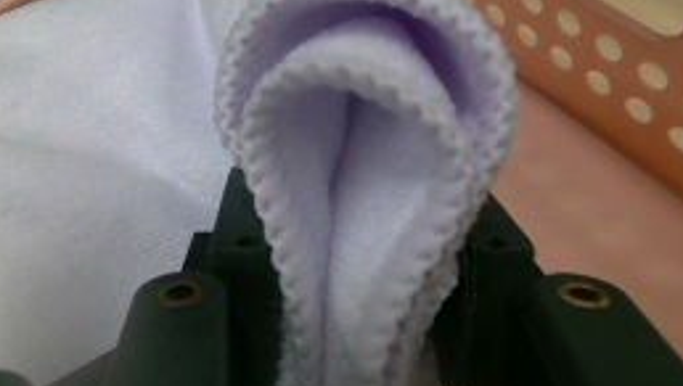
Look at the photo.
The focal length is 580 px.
Taking depth into account, what's the distance between the point at column 427, row 204 and the point at column 128, row 130 in centimetres? Answer: 10.0 cm
Can you tell how far the point at column 427, row 204 is from the camera in centimetres? Answer: 7.0 cm
how much behind the point at column 451, row 191 is the point at column 128, row 130
I need it in centimetres. Answer: 7.5 cm
